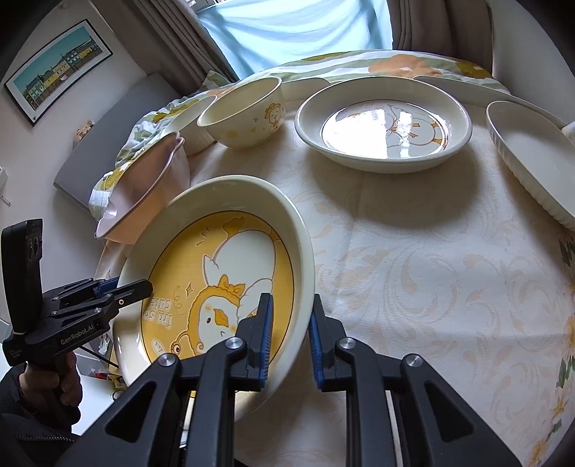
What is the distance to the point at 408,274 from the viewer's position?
119mm

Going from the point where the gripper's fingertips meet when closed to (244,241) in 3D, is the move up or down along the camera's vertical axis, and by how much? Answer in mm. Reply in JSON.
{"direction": "up", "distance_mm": 39}

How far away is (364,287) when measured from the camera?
12.5 centimetres

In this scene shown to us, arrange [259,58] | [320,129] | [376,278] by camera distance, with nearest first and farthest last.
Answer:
1. [376,278]
2. [320,129]
3. [259,58]

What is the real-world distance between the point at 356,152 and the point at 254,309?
15.6cm

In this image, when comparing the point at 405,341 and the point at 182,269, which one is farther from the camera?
the point at 182,269

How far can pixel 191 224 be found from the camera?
197mm

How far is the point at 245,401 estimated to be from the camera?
0.084 meters

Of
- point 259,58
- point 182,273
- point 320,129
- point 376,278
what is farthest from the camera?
point 259,58

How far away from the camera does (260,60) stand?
1114 mm

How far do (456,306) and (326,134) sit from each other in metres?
0.195

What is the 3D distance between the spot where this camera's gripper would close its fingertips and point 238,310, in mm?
38

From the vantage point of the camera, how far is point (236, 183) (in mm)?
166

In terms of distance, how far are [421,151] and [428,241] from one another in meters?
0.091

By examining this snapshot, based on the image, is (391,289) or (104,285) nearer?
(391,289)

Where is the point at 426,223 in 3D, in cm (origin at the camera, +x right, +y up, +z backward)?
(9.4, 1.4, -12.9)

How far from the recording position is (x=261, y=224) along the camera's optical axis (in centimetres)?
16.6

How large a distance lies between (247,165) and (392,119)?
6.59 inches

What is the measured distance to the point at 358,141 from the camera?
0.186 m

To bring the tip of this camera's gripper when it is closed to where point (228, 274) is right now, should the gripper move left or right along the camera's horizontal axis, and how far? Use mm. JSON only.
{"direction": "left", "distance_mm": 46}

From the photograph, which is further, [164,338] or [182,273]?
[182,273]

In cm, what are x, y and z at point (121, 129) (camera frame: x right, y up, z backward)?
(-100.6, 69.1, -90.3)

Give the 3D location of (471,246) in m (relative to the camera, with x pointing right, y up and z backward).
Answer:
(0.121, -0.002, -0.109)

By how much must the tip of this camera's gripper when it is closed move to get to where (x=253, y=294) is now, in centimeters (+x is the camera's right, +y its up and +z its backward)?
(-2.4, 0.3, -1.4)

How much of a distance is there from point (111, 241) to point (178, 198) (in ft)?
0.615

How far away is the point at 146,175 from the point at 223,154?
13.0 centimetres

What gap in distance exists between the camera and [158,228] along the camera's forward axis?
0.632 ft
